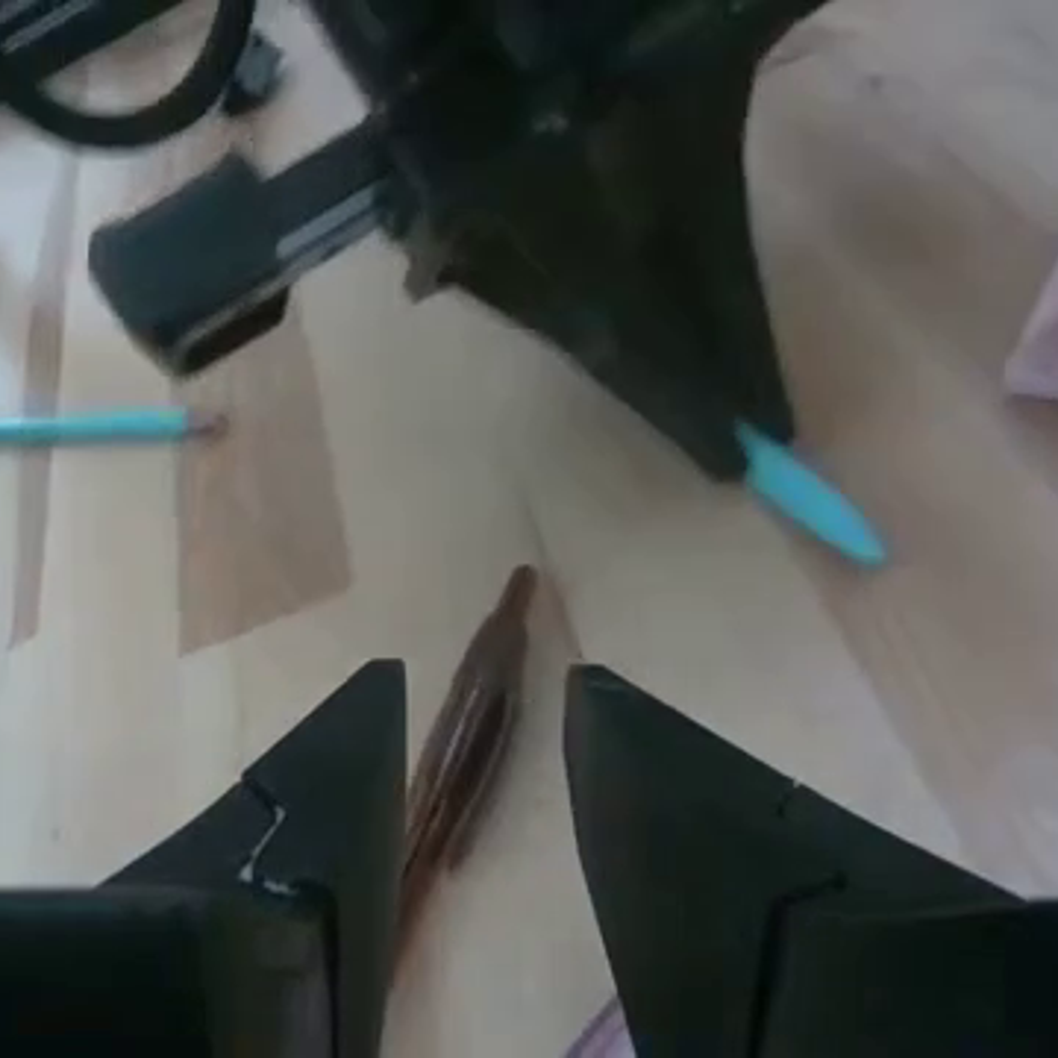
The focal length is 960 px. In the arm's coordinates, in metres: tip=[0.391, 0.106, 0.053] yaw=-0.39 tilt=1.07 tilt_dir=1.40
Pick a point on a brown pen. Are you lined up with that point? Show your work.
Brown pen: at (462, 750)
Going straight down, the gripper lands at: (617, 884)
Error right in the picture ≈ -0.024 m
Error up in the picture ≈ 0.028 m
Picture right, in the arm's axes = (cos(yaw), sin(yaw)) = (cos(-0.39), sin(-0.39)) = (0.925, -0.380)
Picture up, in the arm's axes = (-sin(yaw), cos(yaw)) = (0.380, 0.925)
Move = error right · picture right + error up · picture up = -0.024 · (0.925, -0.380) + 0.028 · (0.380, 0.925) = (-0.012, 0.035) m
New position = tip + move = (0.391, 0.106) + (-0.012, 0.035) = (0.379, 0.141) m
Distance to move = √((-0.012)² + 0.035²) = 0.037 m
Lined up (within 0.02 m)? 0.037 ≥ 0.02, so no
